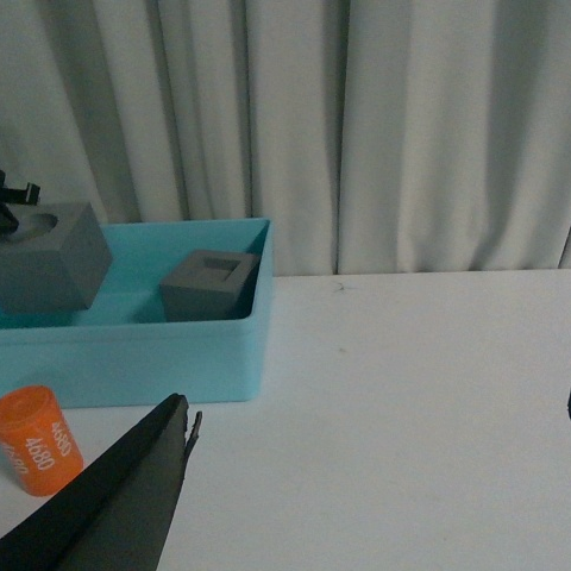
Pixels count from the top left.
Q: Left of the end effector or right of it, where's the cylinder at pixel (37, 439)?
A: Left
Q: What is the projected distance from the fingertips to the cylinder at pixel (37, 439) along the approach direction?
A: 17.5 cm
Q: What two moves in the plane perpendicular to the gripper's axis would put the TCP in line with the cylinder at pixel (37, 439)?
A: Left by 22.4 cm / down by 20.6 cm
